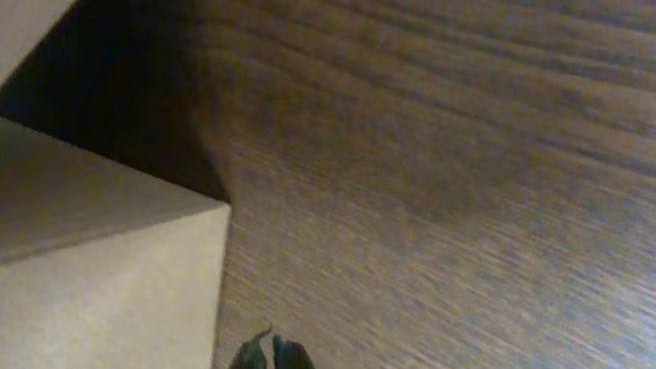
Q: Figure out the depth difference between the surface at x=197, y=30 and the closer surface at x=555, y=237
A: 4.0 centimeters
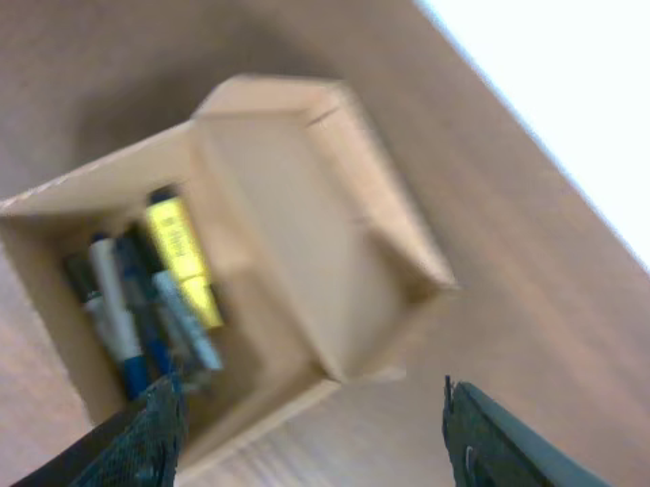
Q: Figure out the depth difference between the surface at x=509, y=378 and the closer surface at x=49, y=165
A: 6.5 centimeters
